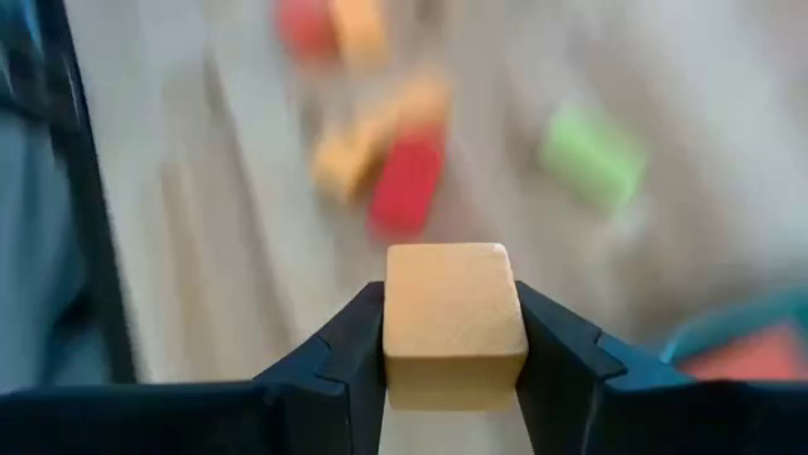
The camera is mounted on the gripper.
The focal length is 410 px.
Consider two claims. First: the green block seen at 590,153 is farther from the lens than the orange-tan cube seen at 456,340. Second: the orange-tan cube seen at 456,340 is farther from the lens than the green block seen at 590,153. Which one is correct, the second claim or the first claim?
The first claim

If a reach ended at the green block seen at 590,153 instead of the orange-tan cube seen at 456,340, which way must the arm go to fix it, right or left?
Left

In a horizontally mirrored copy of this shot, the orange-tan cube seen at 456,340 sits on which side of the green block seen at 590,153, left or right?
Right

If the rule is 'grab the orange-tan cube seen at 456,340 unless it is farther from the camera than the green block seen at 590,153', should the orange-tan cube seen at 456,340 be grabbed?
Yes

